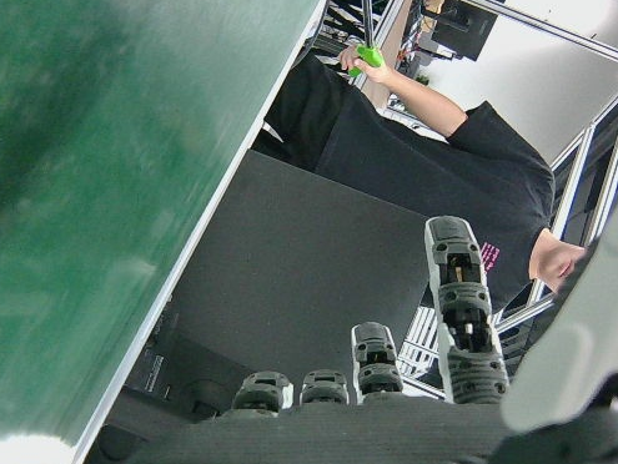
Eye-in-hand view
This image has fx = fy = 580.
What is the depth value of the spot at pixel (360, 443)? 0.083 metres.
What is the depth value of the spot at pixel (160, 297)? 0.252 metres.
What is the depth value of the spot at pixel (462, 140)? 1.609 metres.
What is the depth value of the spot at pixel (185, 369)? 0.610 metres.
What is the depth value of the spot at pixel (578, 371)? 0.070 metres.
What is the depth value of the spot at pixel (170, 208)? 0.212 metres.
